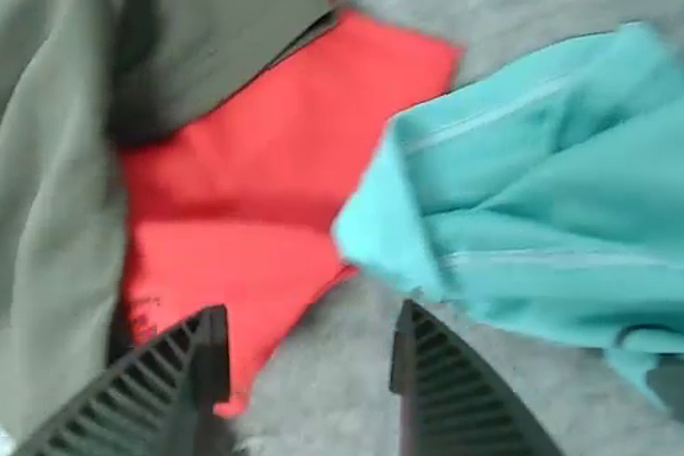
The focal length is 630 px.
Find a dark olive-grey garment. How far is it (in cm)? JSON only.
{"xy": [127, 22], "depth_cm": 22.9}
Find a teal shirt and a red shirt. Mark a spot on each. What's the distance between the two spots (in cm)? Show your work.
Teal shirt: pixel (538, 199), depth ~ 19.7 cm
Red shirt: pixel (235, 199), depth ~ 23.9 cm
Difference across the image ~ 9.7 cm
Depth difference = 23.9 - 19.7 = 4.2 cm
Distance = sqrt(difference across the image**2 + depth difference**2) = sqrt(9.7**2 + 4.2**2) = 10.6 cm
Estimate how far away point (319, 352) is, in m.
0.25
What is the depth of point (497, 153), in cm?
20.9
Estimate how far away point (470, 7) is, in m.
0.24
